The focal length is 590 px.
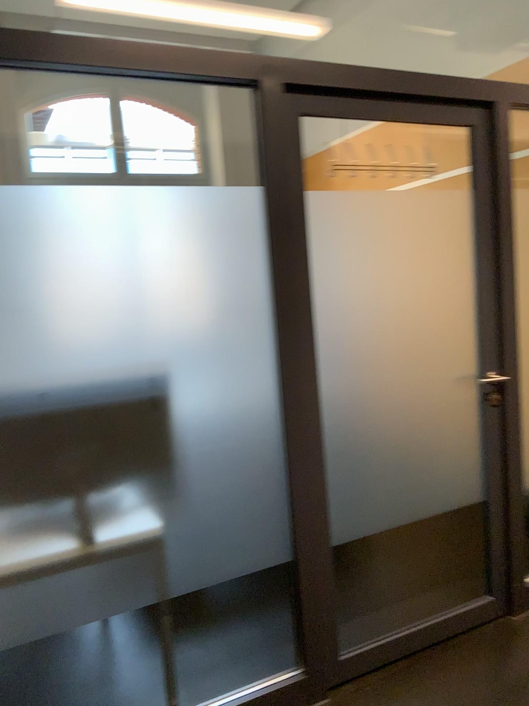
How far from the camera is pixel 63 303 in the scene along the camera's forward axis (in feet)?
5.27

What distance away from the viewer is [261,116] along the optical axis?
1.80 metres

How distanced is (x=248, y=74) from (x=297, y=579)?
1.67 metres

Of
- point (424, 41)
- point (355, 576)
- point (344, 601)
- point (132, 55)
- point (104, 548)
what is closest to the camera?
point (132, 55)

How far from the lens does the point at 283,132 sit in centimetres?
184

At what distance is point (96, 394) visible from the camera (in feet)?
5.43

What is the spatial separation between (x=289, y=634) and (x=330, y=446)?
90cm

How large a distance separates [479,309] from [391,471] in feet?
2.39

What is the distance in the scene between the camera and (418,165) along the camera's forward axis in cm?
402

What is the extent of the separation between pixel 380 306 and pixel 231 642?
1.46 meters

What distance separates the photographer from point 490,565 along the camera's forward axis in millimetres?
2455

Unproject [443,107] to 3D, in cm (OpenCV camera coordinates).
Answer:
(65, -88, 213)

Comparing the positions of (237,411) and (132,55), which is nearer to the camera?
(132,55)

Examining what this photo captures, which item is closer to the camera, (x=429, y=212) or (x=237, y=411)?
(x=237, y=411)

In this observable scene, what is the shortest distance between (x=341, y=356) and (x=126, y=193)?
889 millimetres

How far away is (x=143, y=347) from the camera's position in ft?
5.60

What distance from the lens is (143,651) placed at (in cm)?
234

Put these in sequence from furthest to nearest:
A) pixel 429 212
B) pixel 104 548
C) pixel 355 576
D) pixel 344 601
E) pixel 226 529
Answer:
1. pixel 355 576
2. pixel 344 601
3. pixel 429 212
4. pixel 226 529
5. pixel 104 548

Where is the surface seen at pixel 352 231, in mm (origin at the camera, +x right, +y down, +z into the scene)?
(300, -410, 2023)

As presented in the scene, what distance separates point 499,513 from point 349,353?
0.98 m

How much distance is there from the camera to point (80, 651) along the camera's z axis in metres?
2.36

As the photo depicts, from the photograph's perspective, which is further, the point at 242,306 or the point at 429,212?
the point at 429,212

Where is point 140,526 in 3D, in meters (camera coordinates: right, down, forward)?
(-0.37, 0.52, 1.74)
